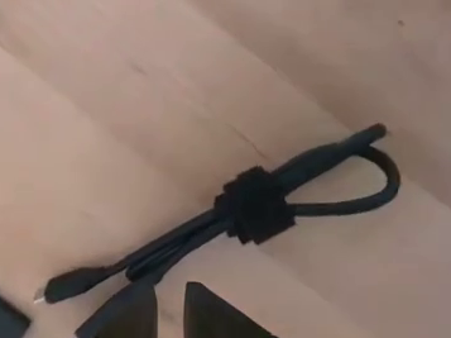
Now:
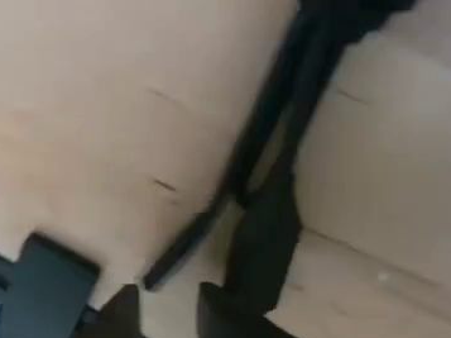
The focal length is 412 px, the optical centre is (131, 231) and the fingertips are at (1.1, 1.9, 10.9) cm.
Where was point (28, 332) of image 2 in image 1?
out of view
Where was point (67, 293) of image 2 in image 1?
[2, 337]
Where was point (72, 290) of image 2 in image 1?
[7, 335]
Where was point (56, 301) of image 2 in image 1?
out of view
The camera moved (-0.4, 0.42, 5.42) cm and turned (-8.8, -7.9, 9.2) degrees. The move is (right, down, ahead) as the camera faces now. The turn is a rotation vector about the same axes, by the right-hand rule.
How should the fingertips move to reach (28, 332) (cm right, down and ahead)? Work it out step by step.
In image 1: out of view, so can't triangulate
Depth ≈ 13.5 cm
Right of the camera = (x - centre x) · depth / focal length = (28 - 131) · 13.5 / 412 = -3.4 cm
Down from the camera = (y - centre y) · depth / focal length = (332 - 231) · 13.5 / 412 = 3.3 cm
Offset = (right, down, depth) - fingertips = (-3.4, 3.3, 13.5) - (1.1, 1.9, 10.9) = (-4.5, 1.4, 2.6) cm
Would the fingertips close on that exact spot? no
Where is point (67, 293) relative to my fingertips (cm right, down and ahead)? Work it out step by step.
In image 1: (2, 337)
Lens distortion: small
With the camera's turn undone = (2, 337) rotated by (8.8, 7.9, -9.2) degrees = (77, 283)
Parallax in x = 77 - 67 = 10 px
Pixels from centre = 77 - 131 = -54 px
Depth = (focal length · move right - pixels from centre · move ahead) / parallax = (412 · (-0.4) - (-54) · 5.42) / 10 = (-164.8 - (-292.68)) / 10 = 127.88 / 10 = 12.8 cm
Right of the camera = (x - centre x) · depth / focal length = (67 - 131) · 12.8 / 412 = -2.0 cm
Down from the camera = (y - centre y) · depth / focal length = (293 - 231) · 12.8 / 412 = 1.9 cm
Offset = (right, down, depth) - fingertips = (-2.0, 1.9, 12.8) - (1.1, 1.9, 10.9) = (-3.1, 0.0, 1.9) cm
Would the fingertips close on that exact spot? no
